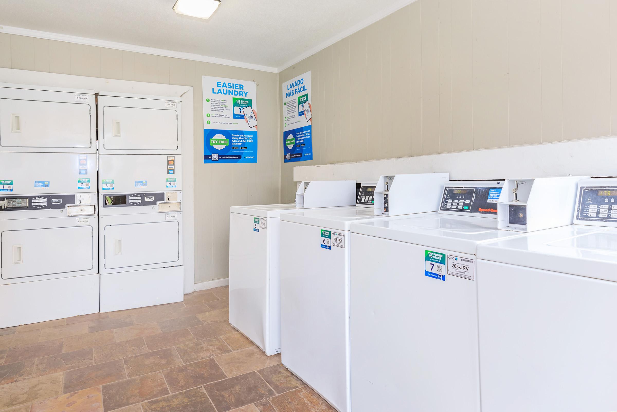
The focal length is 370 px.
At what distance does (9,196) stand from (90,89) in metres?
1.20

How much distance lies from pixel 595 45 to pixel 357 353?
5.97 ft

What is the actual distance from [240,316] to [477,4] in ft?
8.57

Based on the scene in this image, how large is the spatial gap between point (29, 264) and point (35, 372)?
1165 millimetres

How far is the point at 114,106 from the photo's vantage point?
335 centimetres

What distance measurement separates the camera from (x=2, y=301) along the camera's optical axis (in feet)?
9.78

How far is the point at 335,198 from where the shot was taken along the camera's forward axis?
112 inches

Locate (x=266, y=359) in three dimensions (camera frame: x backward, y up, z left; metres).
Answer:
(-2.40, -0.99, 0.27)

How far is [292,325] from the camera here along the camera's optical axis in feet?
7.11

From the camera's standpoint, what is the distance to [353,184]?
3.02 meters

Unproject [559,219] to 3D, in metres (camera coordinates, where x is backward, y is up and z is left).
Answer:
(-1.52, -0.06, -1.02)

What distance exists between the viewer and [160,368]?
90.4 inches

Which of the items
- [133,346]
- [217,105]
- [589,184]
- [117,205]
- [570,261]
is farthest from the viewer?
[217,105]

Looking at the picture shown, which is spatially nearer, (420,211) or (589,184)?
(589,184)

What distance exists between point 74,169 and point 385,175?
8.82 ft

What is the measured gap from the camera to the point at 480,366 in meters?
1.17

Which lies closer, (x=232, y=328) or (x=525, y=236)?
(x=525, y=236)

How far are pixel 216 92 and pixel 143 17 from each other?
3.73ft

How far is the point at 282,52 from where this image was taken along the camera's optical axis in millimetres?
3900

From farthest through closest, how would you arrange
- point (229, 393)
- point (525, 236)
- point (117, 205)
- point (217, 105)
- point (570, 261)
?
point (217, 105), point (117, 205), point (229, 393), point (525, 236), point (570, 261)

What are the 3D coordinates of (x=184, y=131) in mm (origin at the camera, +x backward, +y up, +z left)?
(-3881, 777, 1298)

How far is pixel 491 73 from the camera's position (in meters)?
2.18

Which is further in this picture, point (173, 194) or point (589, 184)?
point (173, 194)
